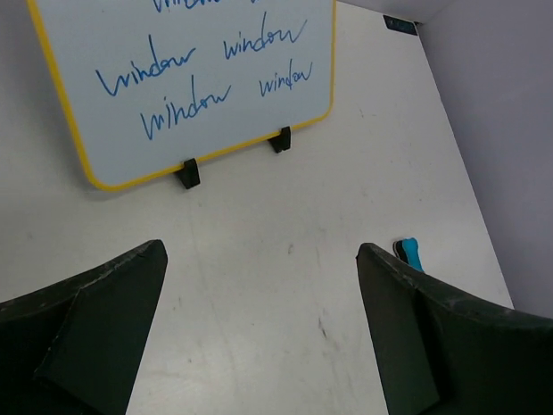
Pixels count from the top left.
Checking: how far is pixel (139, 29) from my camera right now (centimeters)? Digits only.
30.9
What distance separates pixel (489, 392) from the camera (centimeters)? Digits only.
6.3
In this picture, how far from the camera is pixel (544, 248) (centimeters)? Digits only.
69.9
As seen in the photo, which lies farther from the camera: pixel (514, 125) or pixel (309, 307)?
pixel (514, 125)
